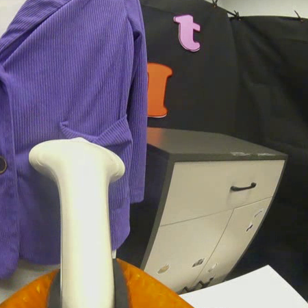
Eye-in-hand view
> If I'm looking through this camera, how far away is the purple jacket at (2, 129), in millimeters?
224 millimeters.
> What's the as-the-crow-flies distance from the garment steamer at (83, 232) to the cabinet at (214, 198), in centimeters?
Roughly 42.8 centimeters.
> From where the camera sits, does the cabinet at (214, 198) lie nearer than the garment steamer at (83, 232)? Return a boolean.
False
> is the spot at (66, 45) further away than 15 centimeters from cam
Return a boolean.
True
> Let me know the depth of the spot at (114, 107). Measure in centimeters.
Depth: 31.4 centimeters.
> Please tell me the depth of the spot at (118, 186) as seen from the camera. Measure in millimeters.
313 millimeters or so.
